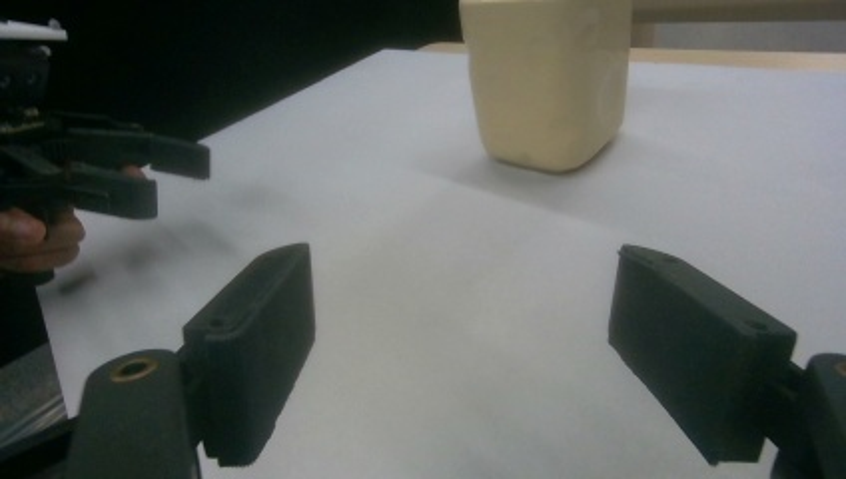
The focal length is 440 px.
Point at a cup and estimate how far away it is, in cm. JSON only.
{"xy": [547, 80], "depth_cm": 24.9}
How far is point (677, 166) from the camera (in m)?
0.272
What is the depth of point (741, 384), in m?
0.066
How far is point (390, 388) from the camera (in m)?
0.191
